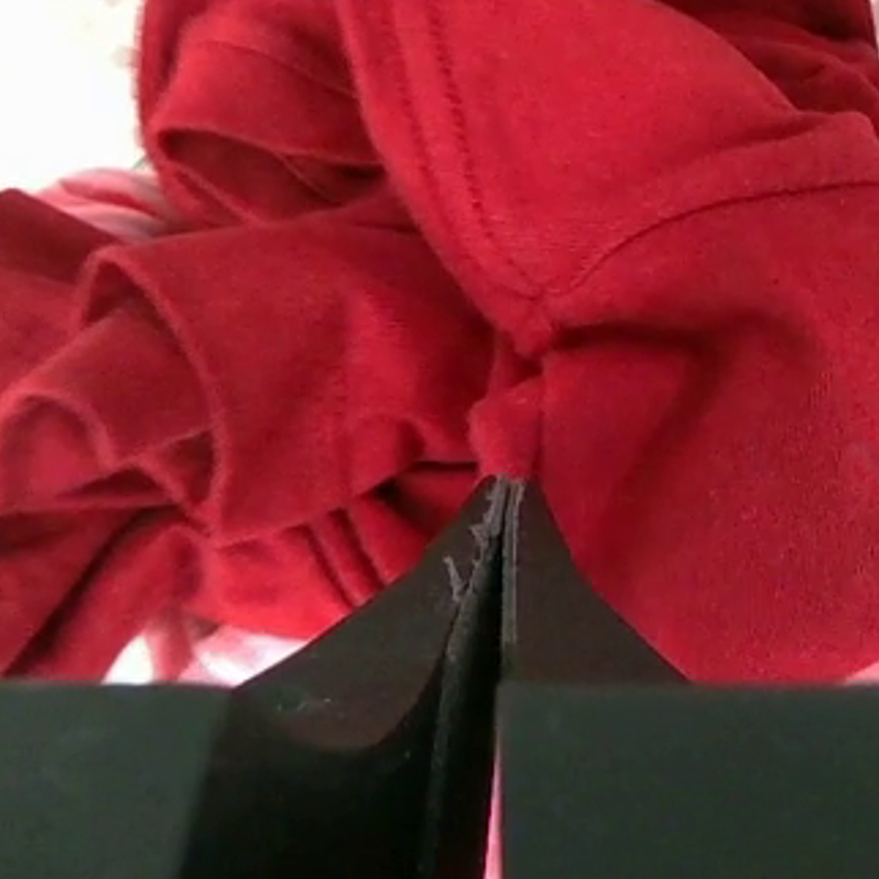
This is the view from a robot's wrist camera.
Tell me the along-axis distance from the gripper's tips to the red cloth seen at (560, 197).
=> About 1.9 in
